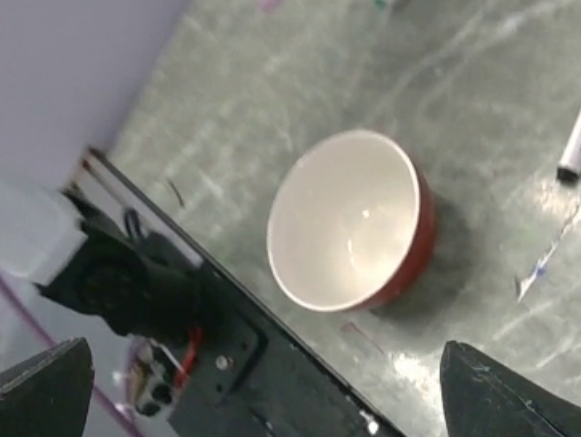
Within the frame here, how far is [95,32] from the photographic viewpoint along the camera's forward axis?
702 mm

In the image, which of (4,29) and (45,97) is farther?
(45,97)

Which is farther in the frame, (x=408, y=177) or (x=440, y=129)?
(x=440, y=129)

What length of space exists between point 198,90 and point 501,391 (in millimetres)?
586

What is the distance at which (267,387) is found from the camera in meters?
0.469

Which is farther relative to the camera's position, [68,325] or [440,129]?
[68,325]

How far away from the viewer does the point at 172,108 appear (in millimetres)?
678

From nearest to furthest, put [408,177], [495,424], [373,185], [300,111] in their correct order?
[495,424], [408,177], [373,185], [300,111]

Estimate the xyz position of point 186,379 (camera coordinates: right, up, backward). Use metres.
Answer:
(-0.087, -0.136, -0.521)

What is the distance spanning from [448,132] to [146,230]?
0.325 metres

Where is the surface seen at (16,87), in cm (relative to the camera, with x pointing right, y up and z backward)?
(-29.0, 13.8, -67.8)

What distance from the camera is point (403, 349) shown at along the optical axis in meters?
0.408

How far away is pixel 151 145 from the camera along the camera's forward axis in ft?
2.234

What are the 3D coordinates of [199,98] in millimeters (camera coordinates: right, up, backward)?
(-91, 119, -648)

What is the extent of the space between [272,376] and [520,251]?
203mm

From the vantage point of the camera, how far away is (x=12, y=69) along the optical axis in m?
0.669

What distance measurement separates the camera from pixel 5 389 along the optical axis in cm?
10.6

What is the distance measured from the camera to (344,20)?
1.789 feet

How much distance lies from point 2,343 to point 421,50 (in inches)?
23.75

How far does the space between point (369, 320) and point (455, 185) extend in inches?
4.22

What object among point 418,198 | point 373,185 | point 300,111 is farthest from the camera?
point 300,111

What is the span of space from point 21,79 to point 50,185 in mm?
126

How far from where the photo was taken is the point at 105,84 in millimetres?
731
